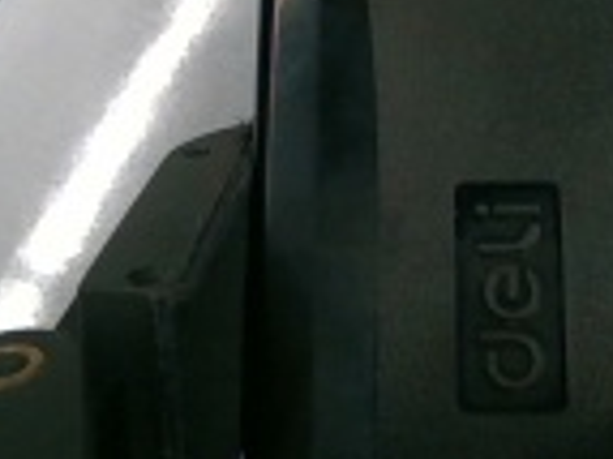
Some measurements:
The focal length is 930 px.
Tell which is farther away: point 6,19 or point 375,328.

Point 6,19

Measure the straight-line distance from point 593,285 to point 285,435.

0.028 metres

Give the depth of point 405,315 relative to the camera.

0.078 metres

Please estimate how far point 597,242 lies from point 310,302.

0.025 metres

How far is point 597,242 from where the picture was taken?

0.077 metres

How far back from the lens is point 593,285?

0.077 metres

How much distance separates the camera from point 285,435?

0.078 metres

